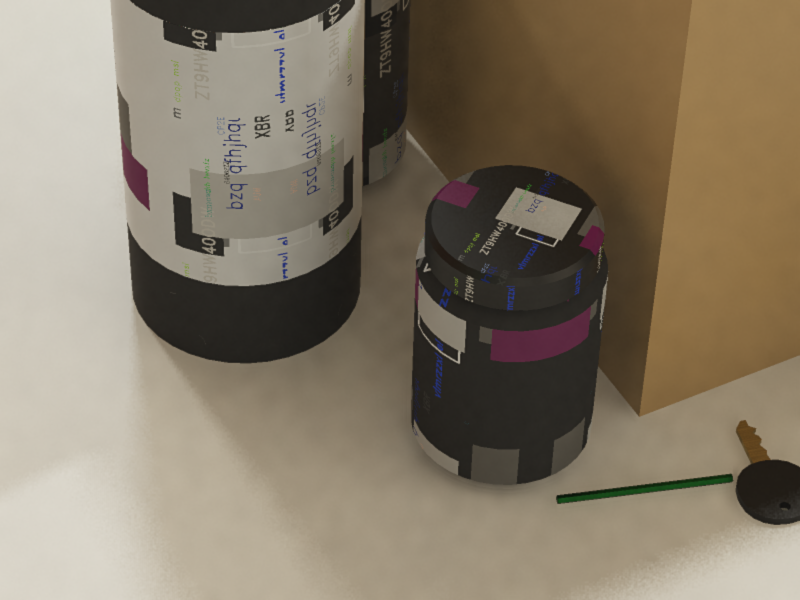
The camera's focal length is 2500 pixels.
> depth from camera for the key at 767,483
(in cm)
88.8 cm
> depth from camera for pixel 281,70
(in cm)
83.7 cm
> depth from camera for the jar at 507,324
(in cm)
82.8 cm
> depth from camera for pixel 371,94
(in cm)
96.3 cm
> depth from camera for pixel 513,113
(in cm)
92.9 cm
